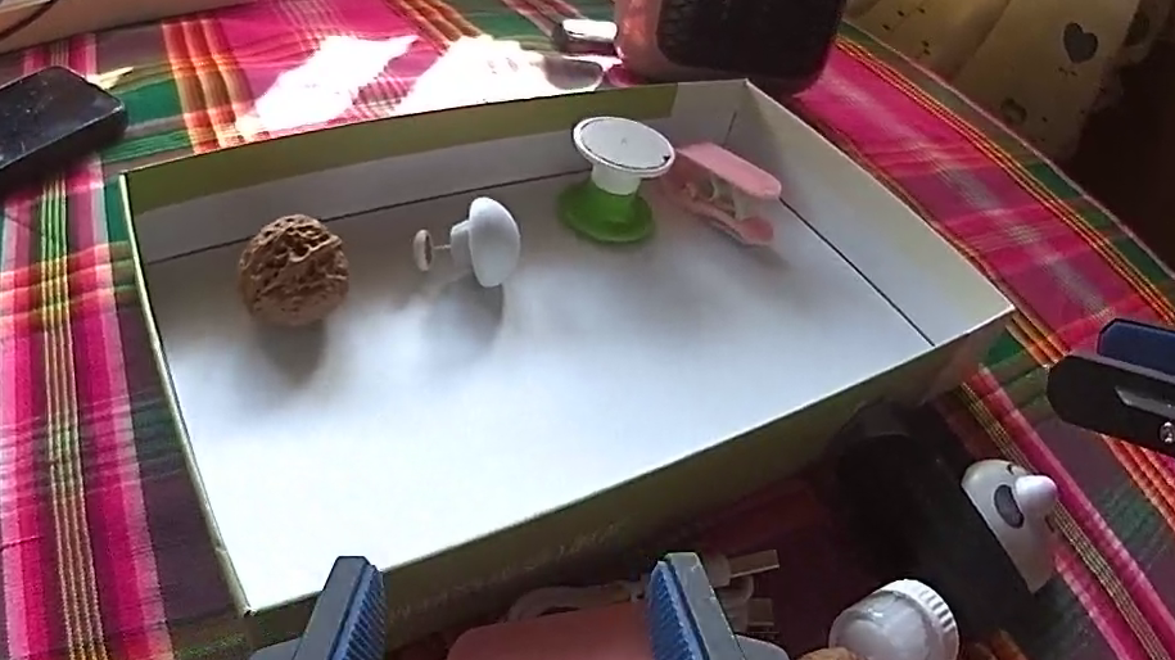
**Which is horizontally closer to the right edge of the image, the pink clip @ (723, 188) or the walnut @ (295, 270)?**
the pink clip

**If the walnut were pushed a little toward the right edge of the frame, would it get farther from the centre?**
no

